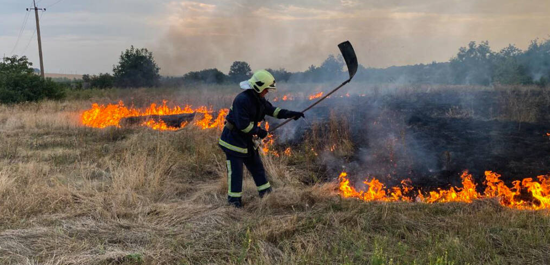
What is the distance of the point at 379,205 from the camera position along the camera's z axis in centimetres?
476

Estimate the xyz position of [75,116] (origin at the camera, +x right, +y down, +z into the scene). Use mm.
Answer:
(-6987, -556, 13323)

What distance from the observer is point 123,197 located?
5089 mm

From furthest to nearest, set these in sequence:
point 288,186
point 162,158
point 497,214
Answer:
point 162,158 > point 288,186 > point 497,214

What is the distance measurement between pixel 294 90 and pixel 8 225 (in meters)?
16.9

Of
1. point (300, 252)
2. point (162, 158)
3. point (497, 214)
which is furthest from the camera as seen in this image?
point (162, 158)

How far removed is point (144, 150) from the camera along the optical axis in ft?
25.3

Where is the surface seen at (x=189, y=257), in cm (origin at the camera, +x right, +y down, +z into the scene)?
(-81, 118, 358)

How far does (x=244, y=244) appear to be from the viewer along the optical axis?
377cm

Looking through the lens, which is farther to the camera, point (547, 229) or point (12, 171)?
point (12, 171)

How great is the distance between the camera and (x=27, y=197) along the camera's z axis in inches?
197

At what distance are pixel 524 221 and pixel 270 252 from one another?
2856 mm

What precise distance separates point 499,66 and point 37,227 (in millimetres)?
22662

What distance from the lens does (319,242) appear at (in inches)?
150

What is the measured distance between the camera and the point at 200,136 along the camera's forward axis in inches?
357

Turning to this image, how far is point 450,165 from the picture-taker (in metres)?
6.83

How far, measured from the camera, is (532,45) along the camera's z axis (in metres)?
22.2

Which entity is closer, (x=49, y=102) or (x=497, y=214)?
(x=497, y=214)

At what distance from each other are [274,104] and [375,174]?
25.9ft

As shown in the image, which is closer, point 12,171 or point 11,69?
point 12,171

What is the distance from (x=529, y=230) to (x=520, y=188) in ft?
7.49

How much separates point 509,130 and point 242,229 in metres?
7.29

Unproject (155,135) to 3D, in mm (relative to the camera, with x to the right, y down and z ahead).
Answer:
(-3140, 85, 9949)
